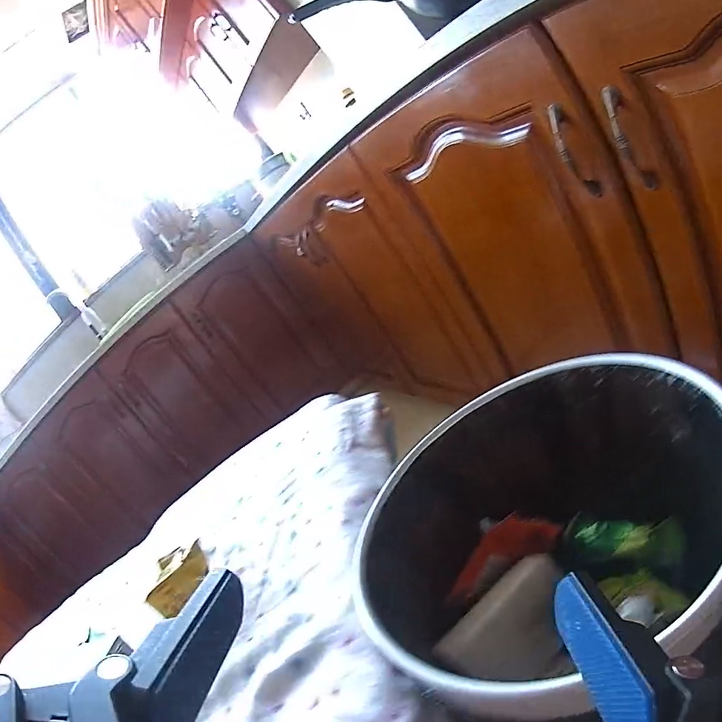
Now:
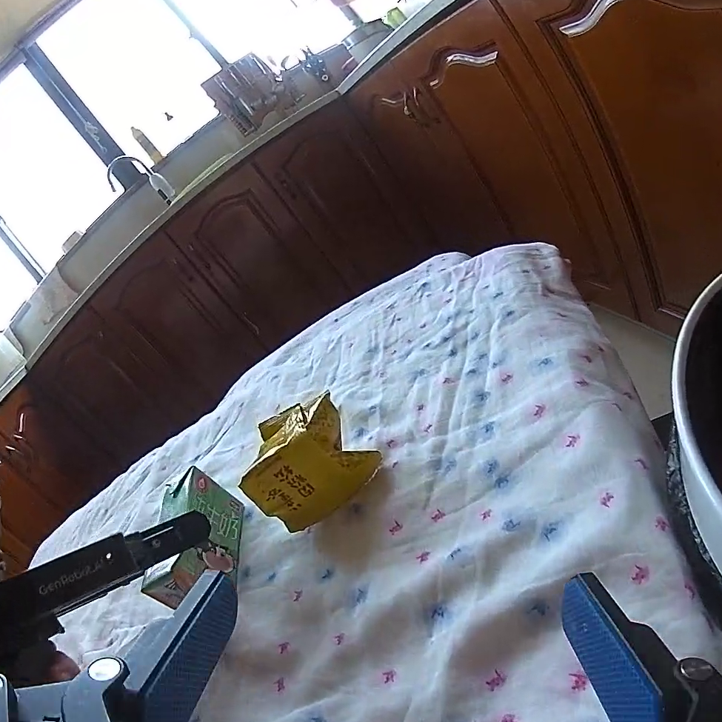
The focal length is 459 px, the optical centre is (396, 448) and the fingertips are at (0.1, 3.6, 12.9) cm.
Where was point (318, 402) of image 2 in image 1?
[191, 545]
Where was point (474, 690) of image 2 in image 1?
[267, 711]
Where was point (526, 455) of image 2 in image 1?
[306, 573]
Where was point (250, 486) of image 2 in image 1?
[153, 601]
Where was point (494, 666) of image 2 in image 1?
[276, 698]
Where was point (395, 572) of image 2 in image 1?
[234, 650]
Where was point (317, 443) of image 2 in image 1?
[191, 572]
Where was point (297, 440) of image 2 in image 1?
[178, 571]
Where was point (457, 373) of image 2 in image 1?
[284, 518]
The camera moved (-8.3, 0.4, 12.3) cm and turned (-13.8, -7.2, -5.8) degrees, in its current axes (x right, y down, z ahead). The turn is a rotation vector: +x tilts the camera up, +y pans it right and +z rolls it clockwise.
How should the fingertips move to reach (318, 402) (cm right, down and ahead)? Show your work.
Match in image 1: (191, 545)
Lens distortion: too large to triangulate
Depth by eye ≈ 24.4 cm
Right of the camera = (x - centre x) * depth / focal length = (318 - 396) * 24.4 / 459 = -4.1 cm
Down from the camera = (y - centre y) * depth / focal length = (402 - 448) * 24.4 / 459 = -2.4 cm
From the fingertips = (right, down, depth) - fingertips = (-4.1, -2.4, 24.4) - (0.1, 3.6, 12.9) = (-4.2, -6.0, 11.5) cm
Between the fingers? no
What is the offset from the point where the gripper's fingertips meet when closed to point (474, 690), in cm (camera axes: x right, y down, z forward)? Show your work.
Match in image 1: (267, 711)
Lens distortion: too large to triangulate
Depth by eye ≈ 14.1 cm
Right of the camera ≈ 2.7 cm
Down from the camera ≈ 8.4 cm
From the fingertips = (right, down, depth) - fingertips = (2.7, 8.4, 14.1) - (0.1, 3.6, 12.9) = (2.6, 4.8, 1.2) cm
Between the fingers? no
